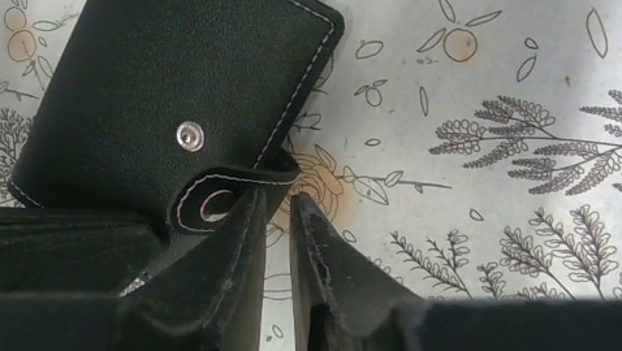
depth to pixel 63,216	16cm.
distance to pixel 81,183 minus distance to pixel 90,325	14cm.
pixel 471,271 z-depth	17cm.
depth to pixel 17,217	15cm.
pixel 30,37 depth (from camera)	19cm.
